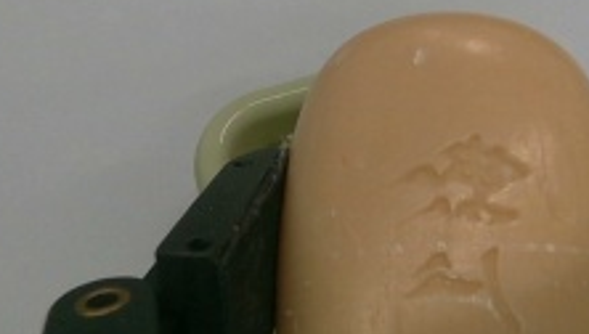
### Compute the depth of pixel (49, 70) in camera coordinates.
Around 206 mm.

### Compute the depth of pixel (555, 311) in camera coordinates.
Around 69 mm.

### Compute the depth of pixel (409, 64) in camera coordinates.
Around 87 mm.

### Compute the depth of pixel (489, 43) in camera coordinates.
Around 86 mm.

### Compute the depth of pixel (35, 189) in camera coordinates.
Around 185 mm.

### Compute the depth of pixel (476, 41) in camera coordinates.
Around 87 mm.

